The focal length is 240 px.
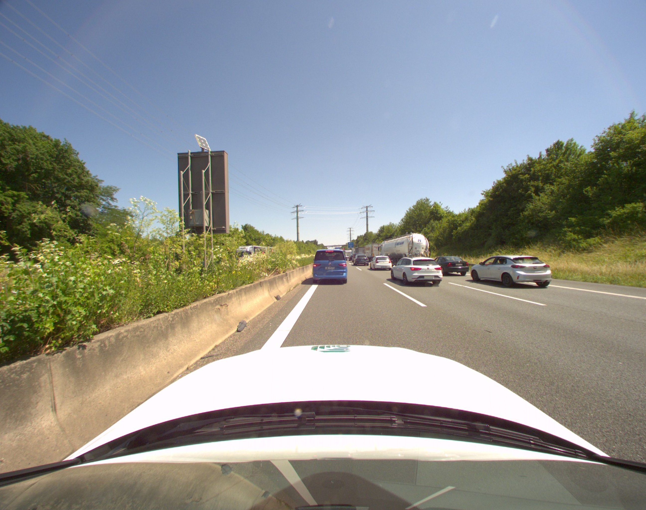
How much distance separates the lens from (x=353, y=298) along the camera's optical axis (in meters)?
8.49

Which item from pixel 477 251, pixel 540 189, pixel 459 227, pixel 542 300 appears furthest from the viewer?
pixel 459 227

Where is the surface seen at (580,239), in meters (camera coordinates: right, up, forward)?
(20.00, 1.09, 19.12)

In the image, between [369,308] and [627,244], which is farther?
[627,244]

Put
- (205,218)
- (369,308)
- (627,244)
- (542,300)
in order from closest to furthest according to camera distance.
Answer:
1. (205,218)
2. (369,308)
3. (542,300)
4. (627,244)

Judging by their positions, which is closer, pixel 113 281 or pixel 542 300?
pixel 113 281

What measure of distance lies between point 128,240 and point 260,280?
3998 mm

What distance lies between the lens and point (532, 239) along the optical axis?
24390mm

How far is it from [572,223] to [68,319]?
3102 cm

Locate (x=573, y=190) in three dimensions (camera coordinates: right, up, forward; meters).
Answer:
(23.85, 6.03, 23.49)

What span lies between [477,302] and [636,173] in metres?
24.3

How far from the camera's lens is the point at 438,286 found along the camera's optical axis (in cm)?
1155

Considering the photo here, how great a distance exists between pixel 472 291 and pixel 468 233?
1186 inches

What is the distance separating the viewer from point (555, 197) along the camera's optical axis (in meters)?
24.2

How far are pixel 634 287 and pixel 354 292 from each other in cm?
1190

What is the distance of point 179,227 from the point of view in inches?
195

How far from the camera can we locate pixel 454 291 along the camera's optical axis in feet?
32.3

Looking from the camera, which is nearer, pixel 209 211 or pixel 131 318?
pixel 131 318

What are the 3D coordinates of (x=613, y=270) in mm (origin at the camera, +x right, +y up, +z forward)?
(14539, -828, 12274)

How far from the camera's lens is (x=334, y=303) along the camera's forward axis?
766 cm

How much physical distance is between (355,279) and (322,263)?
3696 millimetres

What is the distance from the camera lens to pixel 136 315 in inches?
117

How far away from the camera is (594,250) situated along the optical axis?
1772cm
